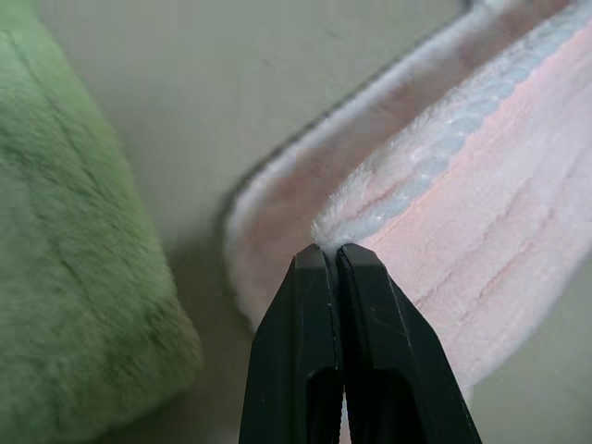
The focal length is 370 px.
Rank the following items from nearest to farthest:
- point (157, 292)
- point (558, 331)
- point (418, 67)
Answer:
point (157, 292)
point (558, 331)
point (418, 67)

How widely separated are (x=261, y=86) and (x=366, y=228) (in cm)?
9.5

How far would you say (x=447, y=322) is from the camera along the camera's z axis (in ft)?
0.405

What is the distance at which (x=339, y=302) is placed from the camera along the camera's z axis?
81 mm

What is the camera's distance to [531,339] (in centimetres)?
13.6

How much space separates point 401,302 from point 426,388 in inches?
0.68

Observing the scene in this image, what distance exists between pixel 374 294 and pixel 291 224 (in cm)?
7.2

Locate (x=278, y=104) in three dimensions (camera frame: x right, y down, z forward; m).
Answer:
(-0.008, -0.053, 0.160)

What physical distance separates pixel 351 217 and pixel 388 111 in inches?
3.56

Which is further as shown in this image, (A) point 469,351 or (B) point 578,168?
(B) point 578,168

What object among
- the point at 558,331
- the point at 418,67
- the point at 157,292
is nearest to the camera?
the point at 157,292

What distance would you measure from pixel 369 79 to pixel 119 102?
112 mm

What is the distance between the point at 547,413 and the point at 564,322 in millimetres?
36

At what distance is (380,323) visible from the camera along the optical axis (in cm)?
6.5

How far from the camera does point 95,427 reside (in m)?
0.088

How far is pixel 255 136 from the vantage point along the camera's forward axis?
0.499 feet

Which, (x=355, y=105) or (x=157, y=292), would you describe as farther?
(x=355, y=105)

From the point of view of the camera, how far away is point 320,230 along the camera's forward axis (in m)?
0.095

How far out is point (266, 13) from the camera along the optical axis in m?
0.178

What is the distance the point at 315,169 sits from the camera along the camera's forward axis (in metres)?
0.150

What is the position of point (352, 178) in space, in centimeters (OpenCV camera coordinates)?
(1.7, -1.4, 11.2)

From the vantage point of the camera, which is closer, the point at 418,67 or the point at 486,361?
the point at 486,361

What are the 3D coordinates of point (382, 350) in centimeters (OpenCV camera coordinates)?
(1.4, 2.1, 6.1)
